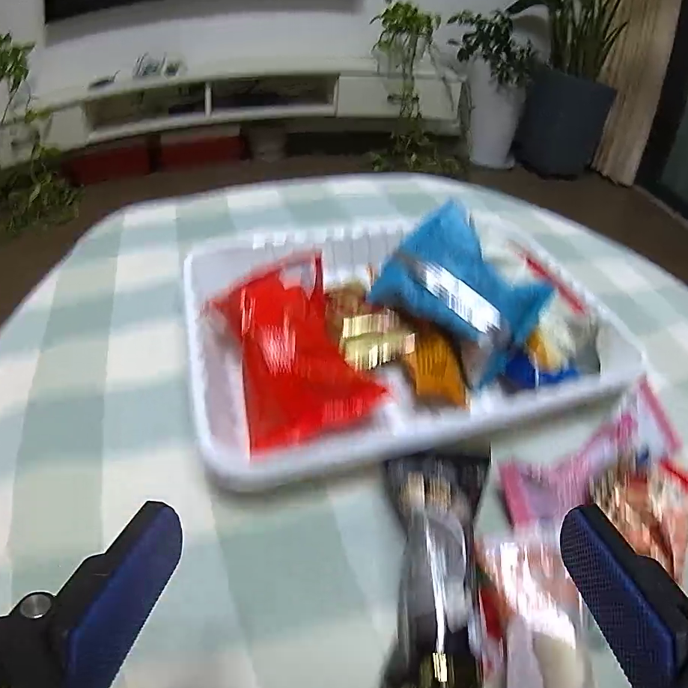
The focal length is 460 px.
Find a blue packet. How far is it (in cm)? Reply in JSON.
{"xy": [440, 279], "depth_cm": 25.2}
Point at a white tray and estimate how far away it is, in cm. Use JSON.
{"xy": [319, 455], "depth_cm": 19.4}
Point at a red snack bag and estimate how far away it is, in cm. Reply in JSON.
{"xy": [302, 391], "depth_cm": 22.0}
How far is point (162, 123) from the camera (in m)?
1.46
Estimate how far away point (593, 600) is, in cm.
8.5
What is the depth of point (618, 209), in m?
1.88
